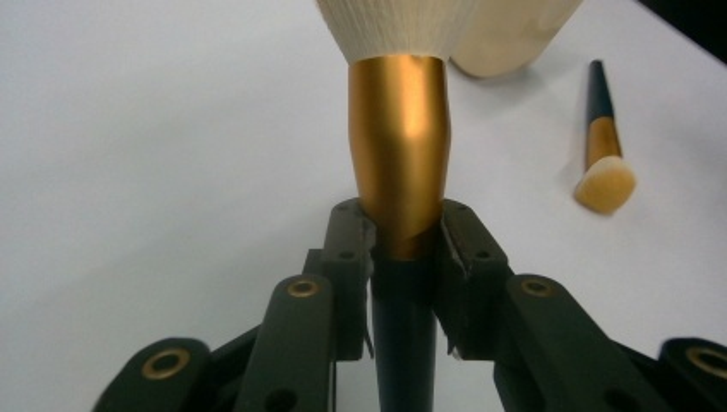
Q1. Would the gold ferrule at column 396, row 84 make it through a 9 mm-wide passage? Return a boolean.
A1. False

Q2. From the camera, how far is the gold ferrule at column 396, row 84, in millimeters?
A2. 70 mm.

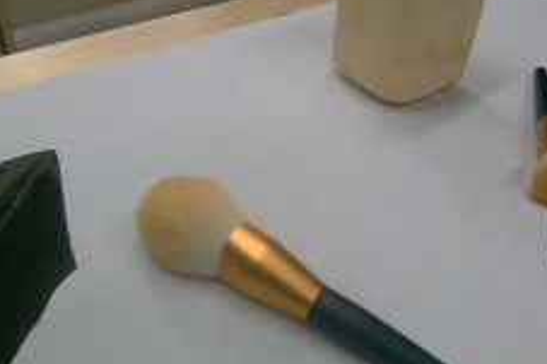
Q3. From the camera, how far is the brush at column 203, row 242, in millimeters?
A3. 229 mm.

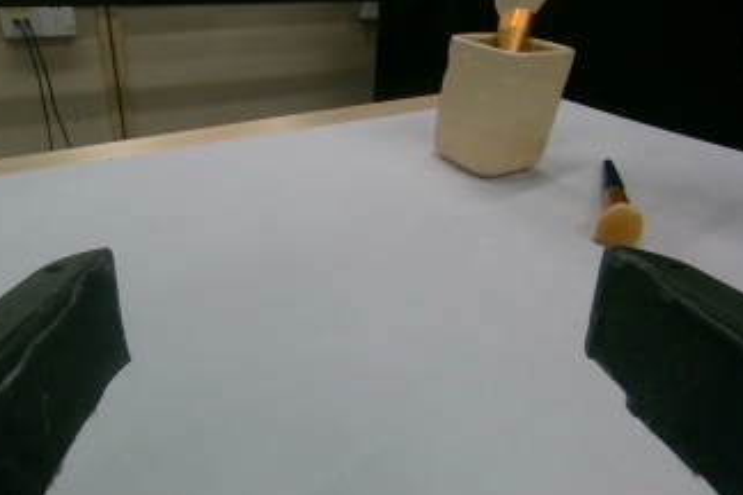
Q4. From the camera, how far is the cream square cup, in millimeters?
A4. 393 mm.

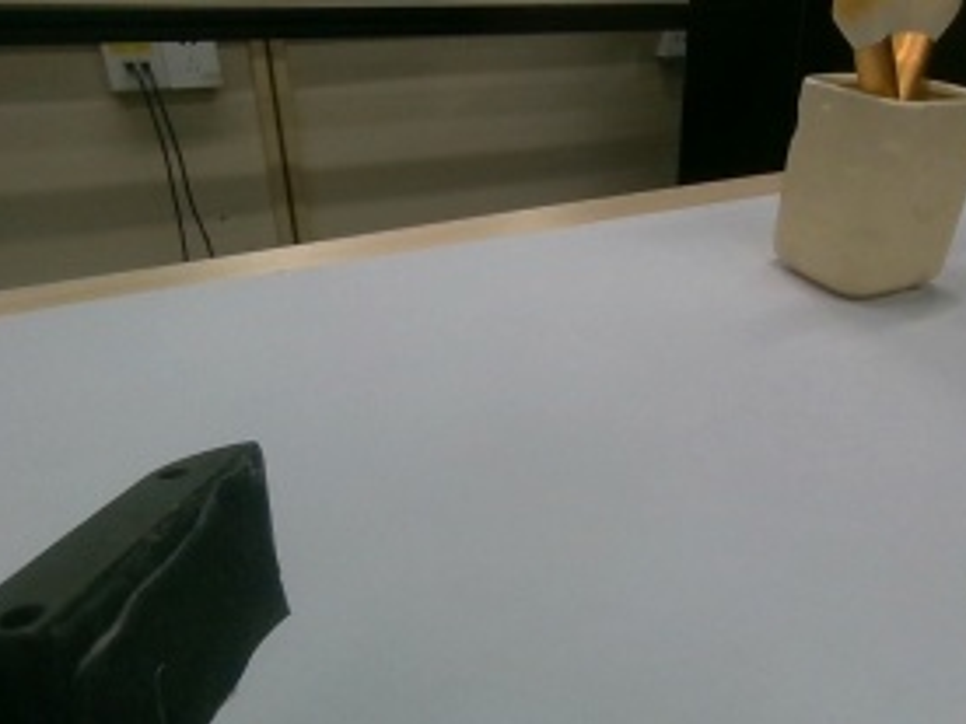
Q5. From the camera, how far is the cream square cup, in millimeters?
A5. 386 mm.

